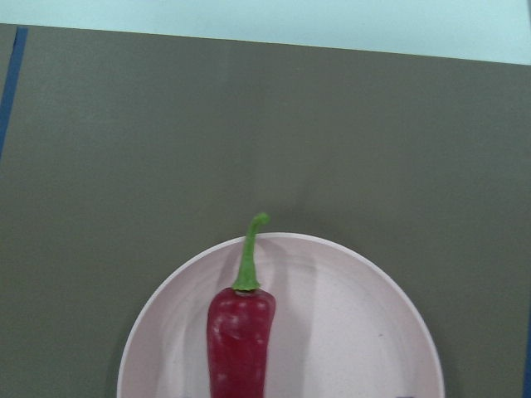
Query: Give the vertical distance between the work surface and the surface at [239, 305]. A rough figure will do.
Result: 4 cm
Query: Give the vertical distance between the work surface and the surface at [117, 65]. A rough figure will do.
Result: 0 cm
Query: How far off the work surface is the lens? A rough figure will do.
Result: 28 cm
